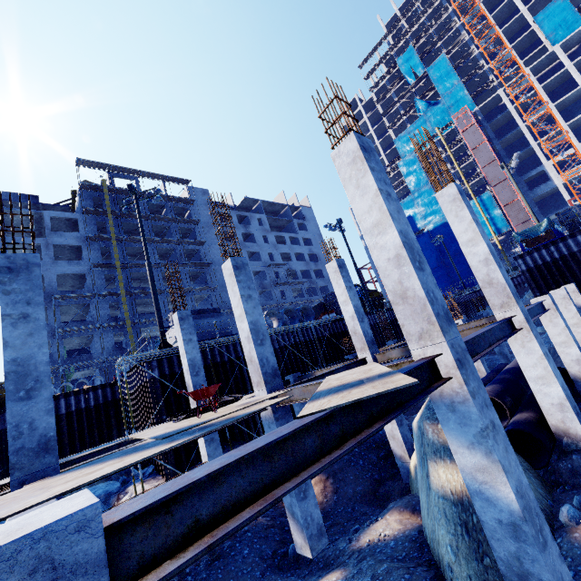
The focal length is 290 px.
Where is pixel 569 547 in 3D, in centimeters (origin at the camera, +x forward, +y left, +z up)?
(476, -457, -422)

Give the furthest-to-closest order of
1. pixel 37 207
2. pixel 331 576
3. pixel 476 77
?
pixel 476 77, pixel 37 207, pixel 331 576

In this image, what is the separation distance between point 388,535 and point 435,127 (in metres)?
73.9

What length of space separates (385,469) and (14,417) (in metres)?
12.2

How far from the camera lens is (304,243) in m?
69.8

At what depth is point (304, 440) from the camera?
2.56 metres

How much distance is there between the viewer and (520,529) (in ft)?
12.5

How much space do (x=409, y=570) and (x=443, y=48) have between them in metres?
84.9

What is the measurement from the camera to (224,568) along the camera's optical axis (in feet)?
26.3

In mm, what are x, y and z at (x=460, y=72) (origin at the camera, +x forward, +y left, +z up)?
(60594, -35504, 45540)

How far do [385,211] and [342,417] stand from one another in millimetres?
3490

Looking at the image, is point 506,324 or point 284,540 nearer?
point 506,324

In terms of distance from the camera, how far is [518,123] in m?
49.9

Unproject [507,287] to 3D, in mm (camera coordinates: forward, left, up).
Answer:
(7859, -5858, 86)

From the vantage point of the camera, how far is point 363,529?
8.28 metres

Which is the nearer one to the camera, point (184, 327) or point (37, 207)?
point (184, 327)

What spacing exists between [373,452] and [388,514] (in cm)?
430

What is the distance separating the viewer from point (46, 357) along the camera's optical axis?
538 centimetres

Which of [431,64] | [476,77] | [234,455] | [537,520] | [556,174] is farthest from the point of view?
[431,64]

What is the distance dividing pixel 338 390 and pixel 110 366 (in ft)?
126

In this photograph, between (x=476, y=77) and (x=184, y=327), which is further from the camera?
(x=476, y=77)

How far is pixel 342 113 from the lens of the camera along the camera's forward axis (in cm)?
556

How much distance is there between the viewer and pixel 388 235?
495 centimetres
